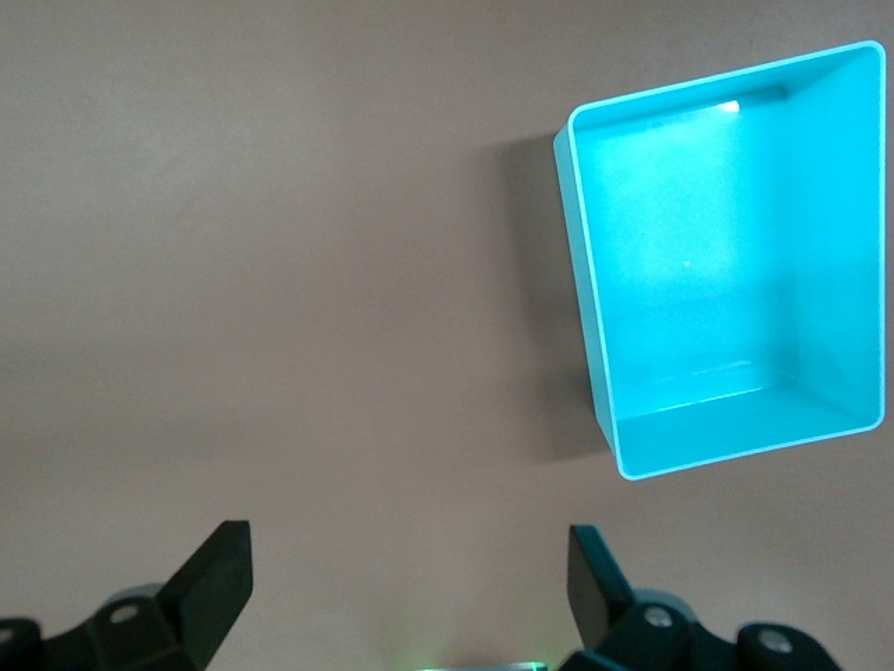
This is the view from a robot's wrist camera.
(1) What is the distance that the fingertips are from the bin at (588,278)? Measure in mm.
Solution: 329 mm
